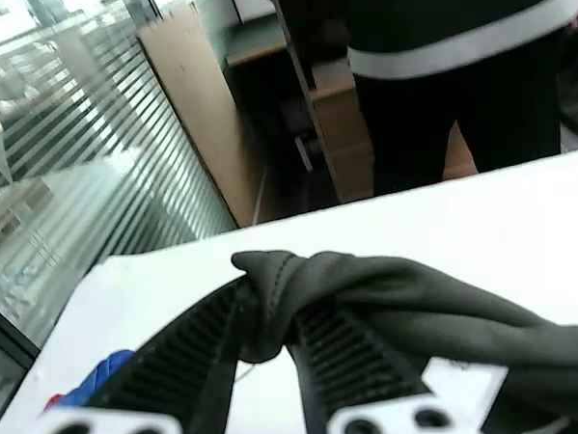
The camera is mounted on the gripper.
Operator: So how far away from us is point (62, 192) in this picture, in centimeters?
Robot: 78 cm
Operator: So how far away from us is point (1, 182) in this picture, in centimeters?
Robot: 67 cm
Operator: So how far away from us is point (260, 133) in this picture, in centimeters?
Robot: 187 cm
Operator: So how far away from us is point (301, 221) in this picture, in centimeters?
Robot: 59 cm
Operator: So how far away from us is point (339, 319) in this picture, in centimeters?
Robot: 11 cm
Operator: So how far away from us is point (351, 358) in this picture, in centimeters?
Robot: 9 cm
